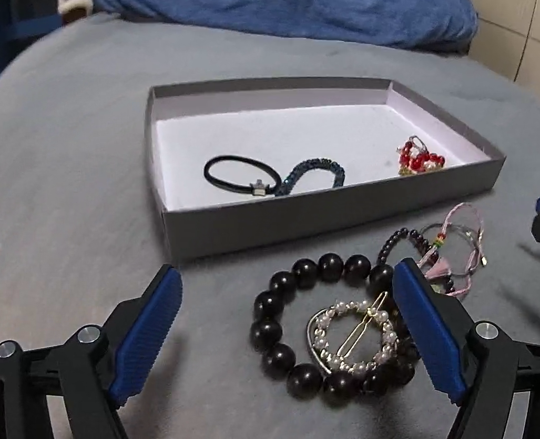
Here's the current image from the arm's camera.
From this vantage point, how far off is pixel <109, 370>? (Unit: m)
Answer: 0.07 metres.
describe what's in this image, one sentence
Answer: A gripper with blue pads is over beaded jewelry and a gold hairpin on a grey surface, next to a grey box with a white interior holding a few more pieces.
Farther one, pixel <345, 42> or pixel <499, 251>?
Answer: Pixel <345, 42>.
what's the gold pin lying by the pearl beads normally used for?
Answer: It's normally used to hold hair in place.
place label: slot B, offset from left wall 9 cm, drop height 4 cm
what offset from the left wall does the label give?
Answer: 9 cm
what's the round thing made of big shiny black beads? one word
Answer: Bracelet
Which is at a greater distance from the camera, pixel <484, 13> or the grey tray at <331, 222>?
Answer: Pixel <484, 13>.
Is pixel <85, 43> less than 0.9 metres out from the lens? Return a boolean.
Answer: True
